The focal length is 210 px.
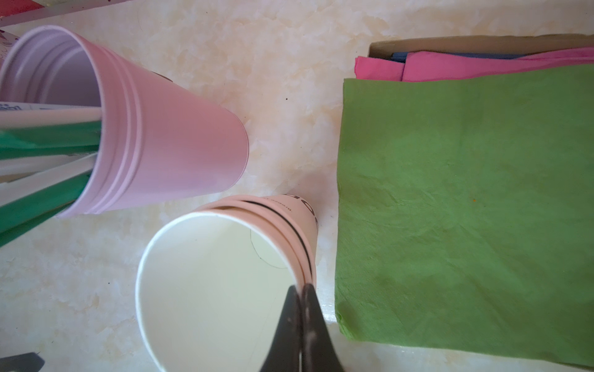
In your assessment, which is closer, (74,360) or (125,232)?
(125,232)

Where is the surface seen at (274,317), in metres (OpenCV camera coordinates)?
(-0.017, 0.088, 0.139)

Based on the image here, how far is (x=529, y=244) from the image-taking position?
0.16m

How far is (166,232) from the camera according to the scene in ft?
0.33

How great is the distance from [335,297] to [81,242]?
418 mm

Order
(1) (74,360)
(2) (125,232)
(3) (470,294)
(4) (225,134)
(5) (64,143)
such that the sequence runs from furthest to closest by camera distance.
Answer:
1. (1) (74,360)
2. (2) (125,232)
3. (4) (225,134)
4. (3) (470,294)
5. (5) (64,143)

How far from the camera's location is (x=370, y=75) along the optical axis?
16.6 centimetres

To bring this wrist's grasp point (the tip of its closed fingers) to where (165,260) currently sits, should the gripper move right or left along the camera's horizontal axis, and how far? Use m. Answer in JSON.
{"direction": "left", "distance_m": 0.071}

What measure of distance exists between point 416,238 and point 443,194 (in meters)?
0.04

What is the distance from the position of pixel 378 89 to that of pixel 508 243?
0.15 metres

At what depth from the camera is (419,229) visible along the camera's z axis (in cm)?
17.6

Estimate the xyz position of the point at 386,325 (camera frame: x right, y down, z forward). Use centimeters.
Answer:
(6.9, 11.1, 16.6)

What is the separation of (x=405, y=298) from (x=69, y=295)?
1.682 feet

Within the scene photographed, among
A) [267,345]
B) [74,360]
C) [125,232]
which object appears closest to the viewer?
[267,345]

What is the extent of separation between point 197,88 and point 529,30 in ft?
1.19

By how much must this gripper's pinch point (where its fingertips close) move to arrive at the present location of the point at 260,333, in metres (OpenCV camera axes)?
(-0.024, 0.041, 0.036)

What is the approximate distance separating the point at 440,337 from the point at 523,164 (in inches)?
5.54

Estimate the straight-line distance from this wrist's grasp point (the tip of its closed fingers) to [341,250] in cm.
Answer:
9.0

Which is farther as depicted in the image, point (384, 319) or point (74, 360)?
point (74, 360)

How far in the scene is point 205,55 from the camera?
0.905 ft

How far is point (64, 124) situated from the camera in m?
0.10

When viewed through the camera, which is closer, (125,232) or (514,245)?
(514,245)

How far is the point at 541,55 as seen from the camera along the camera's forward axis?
0.518 feet

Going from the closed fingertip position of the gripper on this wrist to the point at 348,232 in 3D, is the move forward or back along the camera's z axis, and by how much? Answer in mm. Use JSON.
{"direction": "forward", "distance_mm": 81}

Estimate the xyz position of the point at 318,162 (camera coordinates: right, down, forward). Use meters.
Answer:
(0.021, -0.016, 0.242)

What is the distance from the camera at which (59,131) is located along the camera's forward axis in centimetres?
9.3

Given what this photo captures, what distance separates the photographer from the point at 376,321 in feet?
0.55
